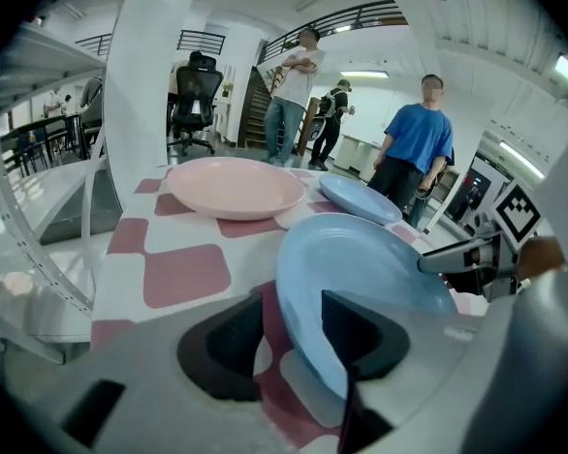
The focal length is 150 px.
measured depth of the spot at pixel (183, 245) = 15.2 cm
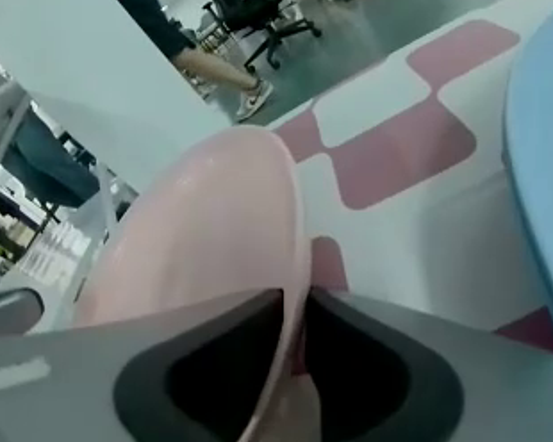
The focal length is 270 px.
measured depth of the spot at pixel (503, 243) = 8.9 cm
